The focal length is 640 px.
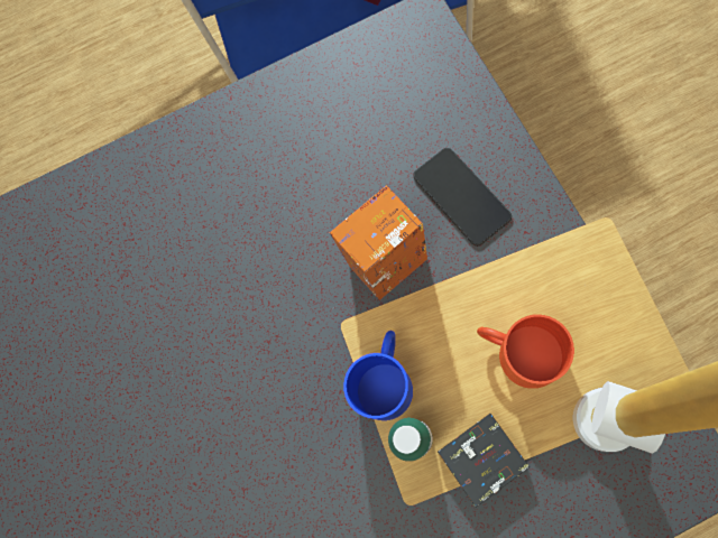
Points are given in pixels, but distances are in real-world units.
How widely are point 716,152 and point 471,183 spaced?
4.231 ft

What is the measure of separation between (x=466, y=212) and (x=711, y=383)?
1.716 ft

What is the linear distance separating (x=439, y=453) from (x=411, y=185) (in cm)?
38.6

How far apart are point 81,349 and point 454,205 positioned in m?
0.578

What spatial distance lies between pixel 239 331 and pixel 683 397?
615 mm

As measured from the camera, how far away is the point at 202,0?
4.975 feet

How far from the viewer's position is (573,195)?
6.086 ft

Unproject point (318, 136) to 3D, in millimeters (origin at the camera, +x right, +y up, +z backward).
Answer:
(-62, 205, -989)

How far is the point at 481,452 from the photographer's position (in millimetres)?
806

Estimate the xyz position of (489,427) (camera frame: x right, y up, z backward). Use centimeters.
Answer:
(16.9, -20.4, -81.3)

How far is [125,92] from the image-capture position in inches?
84.93

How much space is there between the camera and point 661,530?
78.1 cm

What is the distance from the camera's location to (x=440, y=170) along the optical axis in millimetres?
937

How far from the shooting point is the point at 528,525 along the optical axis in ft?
2.642

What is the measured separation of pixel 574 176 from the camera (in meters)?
1.870

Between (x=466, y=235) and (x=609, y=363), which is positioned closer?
(x=609, y=363)

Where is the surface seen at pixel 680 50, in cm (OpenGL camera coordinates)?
(100.2, 68.1, -192.5)

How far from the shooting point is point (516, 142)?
3.087ft

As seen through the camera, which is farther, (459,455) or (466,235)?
(466,235)

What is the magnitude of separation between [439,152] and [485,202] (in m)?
0.103
